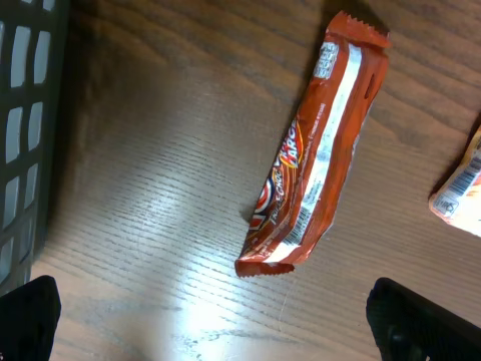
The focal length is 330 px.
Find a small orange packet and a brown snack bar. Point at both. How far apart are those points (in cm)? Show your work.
Small orange packet: at (479, 202), depth ≈ 19.9 cm
Brown snack bar: at (292, 220), depth ≈ 21.0 cm
Difference in the image plane ≈ 11.4 cm
Depth difference = 21.0 − 19.9 = 1.1 cm
Distance = √(difference in the image plane² + depth difference²) = √(11.4² + 1.1²) = 11.5 cm
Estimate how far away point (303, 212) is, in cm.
20.5
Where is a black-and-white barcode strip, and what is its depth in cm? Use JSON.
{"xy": [461, 185], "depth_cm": 20.5}
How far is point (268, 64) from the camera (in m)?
0.21
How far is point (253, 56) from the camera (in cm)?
20.9
